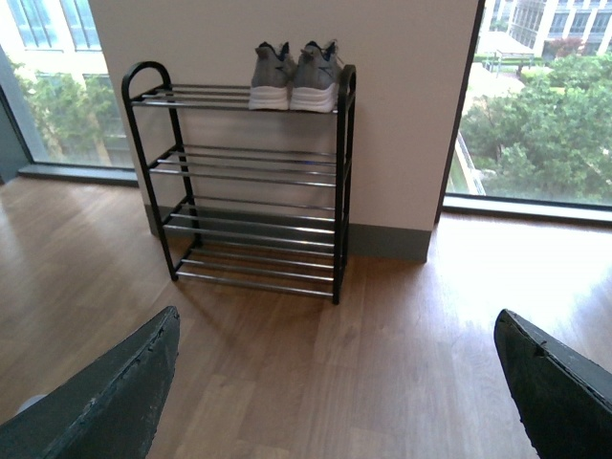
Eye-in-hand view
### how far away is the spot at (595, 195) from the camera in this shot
It's roughly 131.3 centimetres from the lens.

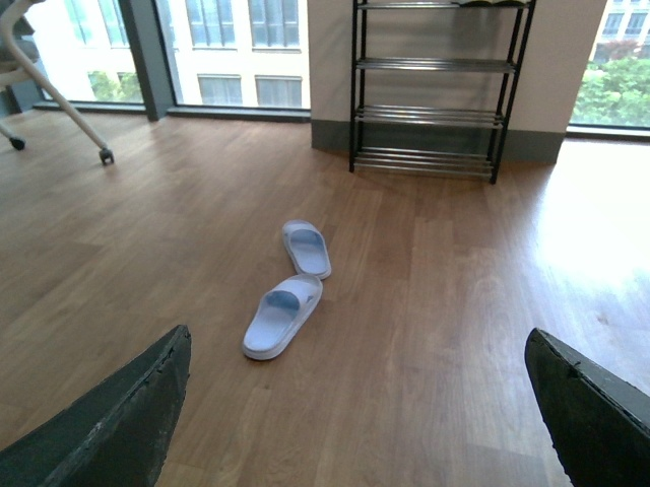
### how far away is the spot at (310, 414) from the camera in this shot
It's roughly 65.5 centimetres from the lens.

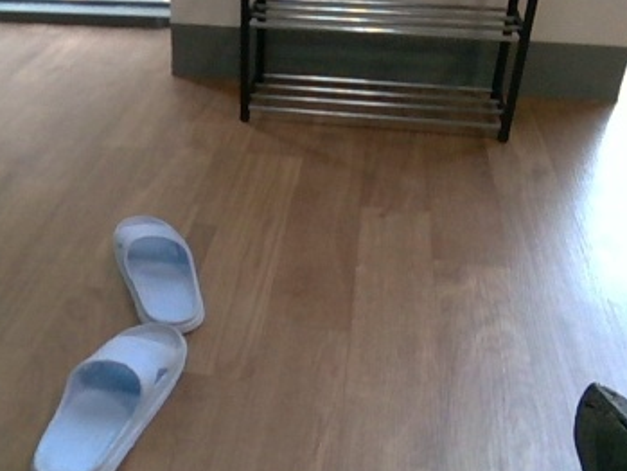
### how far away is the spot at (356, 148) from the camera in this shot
It's roughly 134.7 centimetres from the lens.

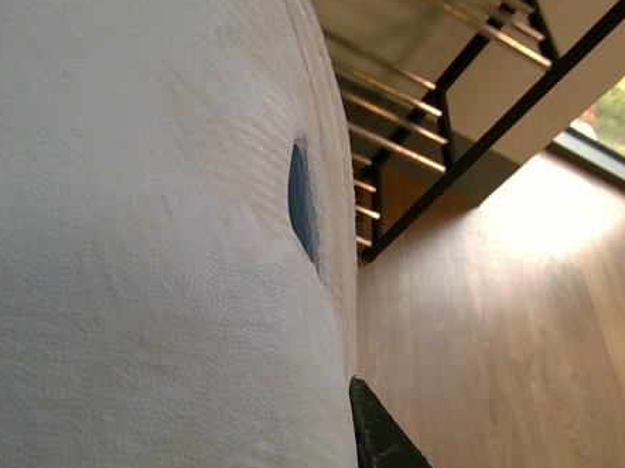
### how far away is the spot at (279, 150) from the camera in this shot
It's roughly 8.7 centimetres from the lens.

